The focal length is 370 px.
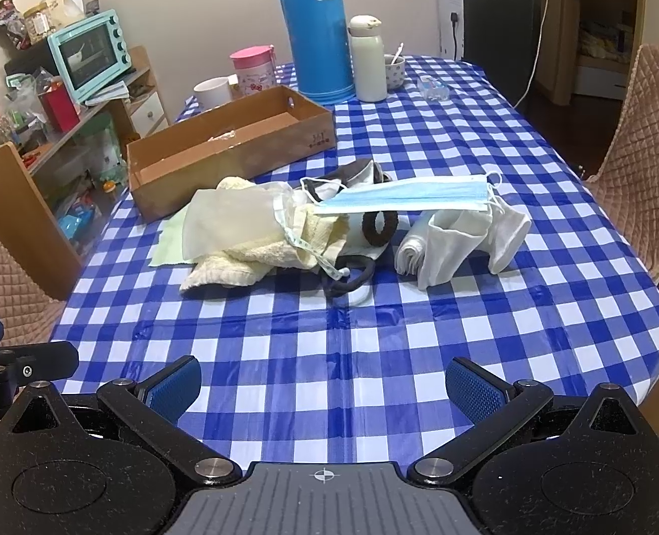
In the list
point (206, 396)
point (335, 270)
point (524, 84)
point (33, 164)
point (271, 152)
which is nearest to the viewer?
point (206, 396)

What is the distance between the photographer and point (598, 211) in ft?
1.42

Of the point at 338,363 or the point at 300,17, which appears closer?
the point at 338,363

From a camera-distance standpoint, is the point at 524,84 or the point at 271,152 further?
the point at 524,84

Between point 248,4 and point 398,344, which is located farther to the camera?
point 248,4

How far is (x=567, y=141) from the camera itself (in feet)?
6.47

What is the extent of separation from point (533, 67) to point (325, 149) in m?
0.96

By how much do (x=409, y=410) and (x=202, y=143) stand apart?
0.63m

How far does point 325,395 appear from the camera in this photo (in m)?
0.31

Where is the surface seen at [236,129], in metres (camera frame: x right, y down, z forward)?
(-0.188, -0.282, 0.712)

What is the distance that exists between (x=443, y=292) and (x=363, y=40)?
1.802 ft

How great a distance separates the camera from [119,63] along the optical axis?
1.19m

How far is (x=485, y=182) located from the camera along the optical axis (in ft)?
1.22

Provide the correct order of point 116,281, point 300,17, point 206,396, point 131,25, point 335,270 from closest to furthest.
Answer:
point 206,396 < point 335,270 < point 116,281 < point 300,17 < point 131,25

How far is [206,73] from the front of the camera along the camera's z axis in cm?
137.6

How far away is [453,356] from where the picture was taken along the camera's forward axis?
0.32 metres

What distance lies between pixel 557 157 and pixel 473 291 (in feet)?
1.18

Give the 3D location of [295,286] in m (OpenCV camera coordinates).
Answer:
(-0.037, 0.020, 0.406)

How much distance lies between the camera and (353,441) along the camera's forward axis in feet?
0.92

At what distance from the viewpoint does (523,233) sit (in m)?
0.35

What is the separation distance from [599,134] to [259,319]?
9.071 feet

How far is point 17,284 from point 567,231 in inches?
49.60

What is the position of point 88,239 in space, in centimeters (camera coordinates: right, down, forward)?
(-75.2, -8.8, 99.7)
